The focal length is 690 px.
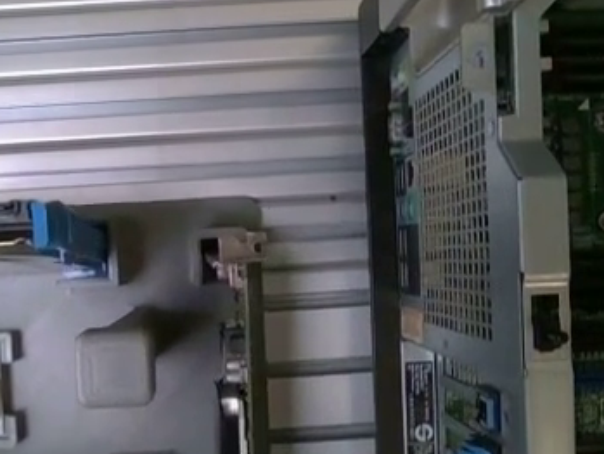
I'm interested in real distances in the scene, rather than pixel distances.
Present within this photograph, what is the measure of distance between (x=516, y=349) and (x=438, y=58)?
13.7 centimetres

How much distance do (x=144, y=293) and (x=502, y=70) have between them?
224 mm

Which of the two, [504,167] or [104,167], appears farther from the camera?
[104,167]

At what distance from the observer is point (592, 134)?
0.41 meters

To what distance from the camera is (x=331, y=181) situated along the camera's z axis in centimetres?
40.9

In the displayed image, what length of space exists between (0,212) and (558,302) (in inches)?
7.76

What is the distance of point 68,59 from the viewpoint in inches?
15.46

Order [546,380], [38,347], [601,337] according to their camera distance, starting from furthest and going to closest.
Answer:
[601,337]
[38,347]
[546,380]

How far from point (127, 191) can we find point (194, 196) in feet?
0.13

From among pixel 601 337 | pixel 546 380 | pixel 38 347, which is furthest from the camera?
pixel 601 337

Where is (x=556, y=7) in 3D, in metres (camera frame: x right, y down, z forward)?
(0.139, -0.120, 0.405)

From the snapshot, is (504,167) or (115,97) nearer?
(504,167)

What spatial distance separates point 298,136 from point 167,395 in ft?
0.56

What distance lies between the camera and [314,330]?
40.3 centimetres

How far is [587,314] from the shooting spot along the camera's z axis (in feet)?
1.31

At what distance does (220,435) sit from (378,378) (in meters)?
0.11

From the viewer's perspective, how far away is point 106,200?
391 millimetres

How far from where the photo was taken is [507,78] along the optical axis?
0.856 ft

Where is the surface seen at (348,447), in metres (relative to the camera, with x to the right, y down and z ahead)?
(0.027, 0.130, 0.402)

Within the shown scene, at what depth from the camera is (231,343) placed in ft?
1.06

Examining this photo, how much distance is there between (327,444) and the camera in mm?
401

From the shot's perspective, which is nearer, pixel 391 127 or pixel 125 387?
pixel 125 387

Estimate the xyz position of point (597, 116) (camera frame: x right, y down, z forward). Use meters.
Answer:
(0.163, -0.060, 0.407)
